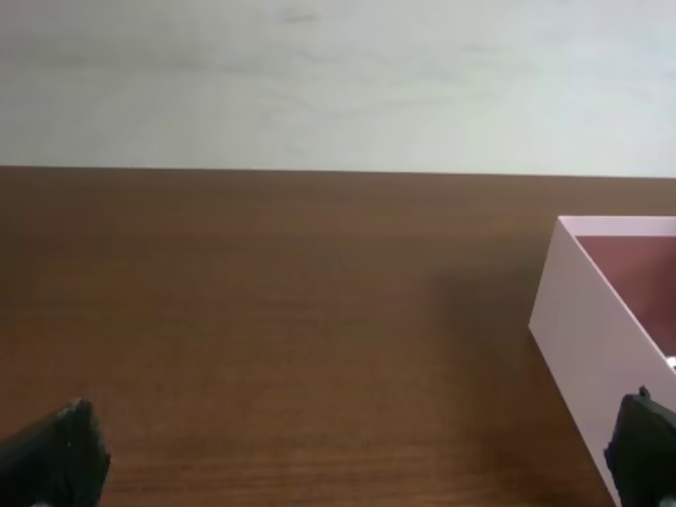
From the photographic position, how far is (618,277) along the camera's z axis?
0.36 metres

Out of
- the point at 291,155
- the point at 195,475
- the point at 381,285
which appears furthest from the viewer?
the point at 291,155

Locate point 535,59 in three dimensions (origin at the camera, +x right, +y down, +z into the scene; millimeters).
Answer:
(213, -210, 554)

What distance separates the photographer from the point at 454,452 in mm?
294

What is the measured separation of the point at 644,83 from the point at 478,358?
414 mm

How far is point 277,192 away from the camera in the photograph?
574 mm

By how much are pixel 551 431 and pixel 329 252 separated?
0.779 feet

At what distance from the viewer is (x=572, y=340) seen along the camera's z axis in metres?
0.32

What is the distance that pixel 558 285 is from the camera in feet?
1.12

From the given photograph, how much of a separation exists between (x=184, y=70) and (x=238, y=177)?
127mm

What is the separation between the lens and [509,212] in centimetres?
54.0

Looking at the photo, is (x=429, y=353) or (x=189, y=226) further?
(x=189, y=226)

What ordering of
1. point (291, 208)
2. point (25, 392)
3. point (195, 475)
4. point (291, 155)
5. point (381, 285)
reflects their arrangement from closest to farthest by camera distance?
point (195, 475)
point (25, 392)
point (381, 285)
point (291, 208)
point (291, 155)

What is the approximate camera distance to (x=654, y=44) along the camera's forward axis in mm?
543

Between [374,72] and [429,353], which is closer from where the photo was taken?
[429,353]

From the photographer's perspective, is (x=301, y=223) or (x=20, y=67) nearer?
(x=301, y=223)

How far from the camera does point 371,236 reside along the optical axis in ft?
1.62

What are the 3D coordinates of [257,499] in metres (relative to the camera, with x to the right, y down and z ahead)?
(-0.040, 0.124, 0.270)

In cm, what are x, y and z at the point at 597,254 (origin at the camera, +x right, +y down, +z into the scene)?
(17.7, 0.1, 35.2)

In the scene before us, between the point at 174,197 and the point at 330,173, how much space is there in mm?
177

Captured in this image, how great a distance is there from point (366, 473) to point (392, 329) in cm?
12.1

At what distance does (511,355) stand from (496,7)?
0.37 metres

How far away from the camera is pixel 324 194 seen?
572 mm
